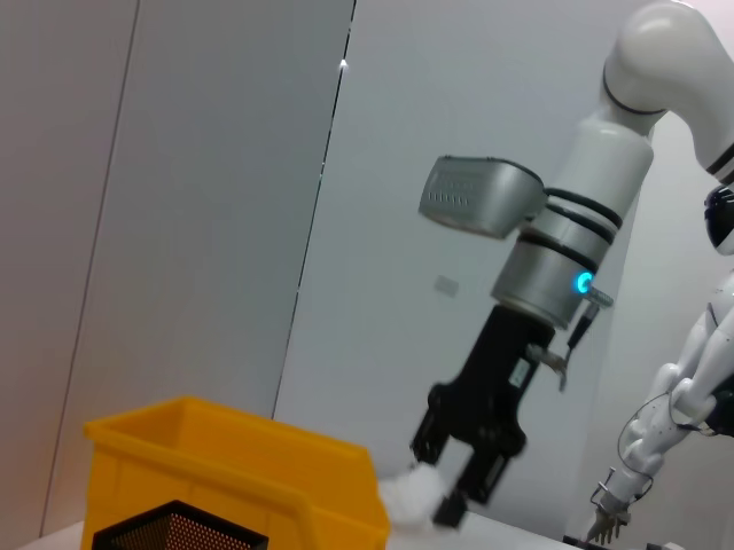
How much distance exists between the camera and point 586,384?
0.852 m

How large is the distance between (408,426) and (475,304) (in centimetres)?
18.3

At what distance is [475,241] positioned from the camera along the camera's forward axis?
888 millimetres

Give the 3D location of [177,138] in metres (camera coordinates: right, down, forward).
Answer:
(-0.166, -0.128, 0.638)

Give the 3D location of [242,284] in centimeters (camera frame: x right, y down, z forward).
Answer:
(-13.5, 0.8, 80.9)

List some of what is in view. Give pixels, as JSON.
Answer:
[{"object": "ball", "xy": [410, 495]}]

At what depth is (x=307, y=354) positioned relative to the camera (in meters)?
0.957

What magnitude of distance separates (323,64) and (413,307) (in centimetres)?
33.0

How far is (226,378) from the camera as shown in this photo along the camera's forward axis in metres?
0.824

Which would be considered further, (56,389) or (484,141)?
(484,141)

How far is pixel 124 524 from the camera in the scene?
15.81 inches

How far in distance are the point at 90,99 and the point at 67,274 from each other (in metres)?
0.136

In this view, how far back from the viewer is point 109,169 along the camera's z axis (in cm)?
56.7

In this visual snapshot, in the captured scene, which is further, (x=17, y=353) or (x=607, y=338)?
(x=607, y=338)

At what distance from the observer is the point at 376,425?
92.8 centimetres

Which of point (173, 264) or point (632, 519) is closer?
point (173, 264)

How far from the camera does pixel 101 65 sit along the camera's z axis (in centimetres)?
53.5

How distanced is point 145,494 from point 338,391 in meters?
0.451
